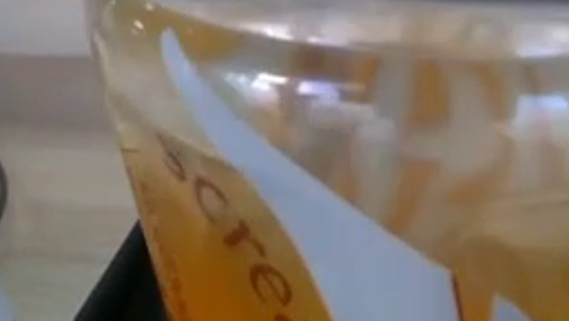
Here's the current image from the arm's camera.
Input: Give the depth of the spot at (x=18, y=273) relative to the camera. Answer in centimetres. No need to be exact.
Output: 39 centimetres.
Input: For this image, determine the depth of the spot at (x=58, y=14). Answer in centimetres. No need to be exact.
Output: 65 centimetres.
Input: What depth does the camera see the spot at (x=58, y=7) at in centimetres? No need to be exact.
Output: 65 centimetres.
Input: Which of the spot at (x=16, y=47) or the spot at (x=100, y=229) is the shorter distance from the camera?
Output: The spot at (x=100, y=229).
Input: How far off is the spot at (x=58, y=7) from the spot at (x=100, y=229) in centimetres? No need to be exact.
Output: 30 centimetres.
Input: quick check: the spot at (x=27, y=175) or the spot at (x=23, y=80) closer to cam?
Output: The spot at (x=27, y=175).
